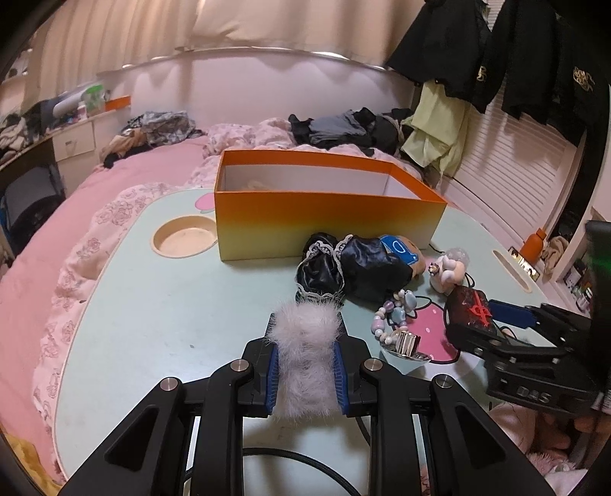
Q: Could you estimate how far pixel <364, 108> is from the camera?
A: approximately 102.6 centimeters
Q: Could you estimate how far pixel <124, 319> is from the camera?
A: approximately 13.6 centimeters
Q: Could you estimate how far pixel <225, 167> is from the camera?
A: approximately 25.5 centimeters
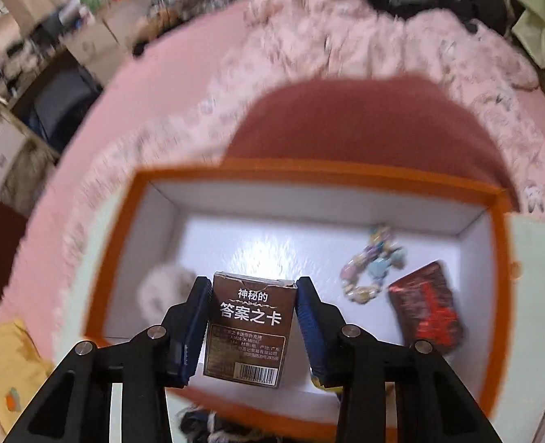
Q: Could you estimate how far pixel <416, 131> is from the camera?
A: approximately 17.3 centimeters
Q: Could you estimate how far pixel <394, 73> is from the camera?
A: approximately 33.0 centimeters
Q: Could you estimate how far pixel <199, 71> is from the camera?
A: approximately 60.4 centimeters
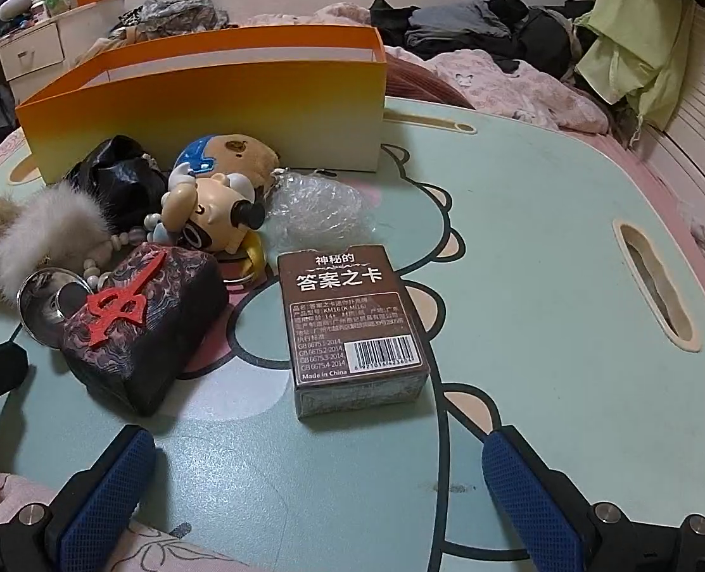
Q: Could you estimate how far pixel <234, 393> is from the camera?
A: approximately 11.9 centimeters
Q: Could you estimate how far pixel <462, 414> is from the camera?
A: approximately 12.0 centimeters
Q: Could you estimate how far pixel <26, 293> is from the camera?
A: approximately 11.0 centimeters
